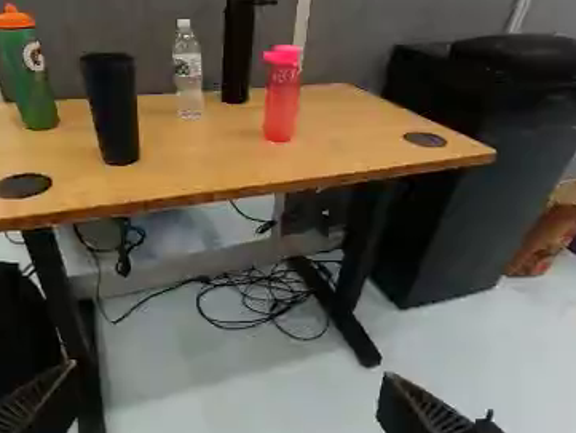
shallower of the black flask at (238, 45) and the black tumbler at (112, 109): The black tumbler.
depth of the pink bottle at (281, 95): 87.6 cm.
the wooden table at (198, 168) camera distance: 77.1 cm.
the green bottle at (26, 72) to the wooden table at (198, 168) dist: 41.9 cm.
additional distance the spot at (225, 264) beyond the green bottle at (26, 72): 71.0 cm.
3D distance between the black flask at (238, 45) and the pink bottle at (281, 95): 28.2 cm.
the spot at (264, 397) distance from viewpoint: 106.1 cm.
distance the black tumbler at (112, 109) to the spot at (225, 264): 88.1 cm.
